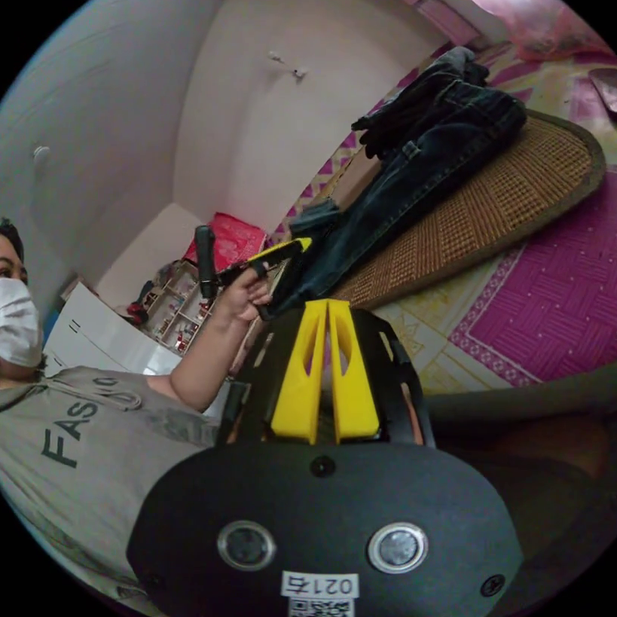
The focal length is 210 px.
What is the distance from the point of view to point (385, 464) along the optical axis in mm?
43

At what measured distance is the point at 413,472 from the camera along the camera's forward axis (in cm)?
3.9

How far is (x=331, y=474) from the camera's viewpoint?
0.140 feet

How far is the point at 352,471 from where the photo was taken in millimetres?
43

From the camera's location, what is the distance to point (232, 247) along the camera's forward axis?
2.816 metres

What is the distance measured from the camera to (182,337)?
8.657 ft

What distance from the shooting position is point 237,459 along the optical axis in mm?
47
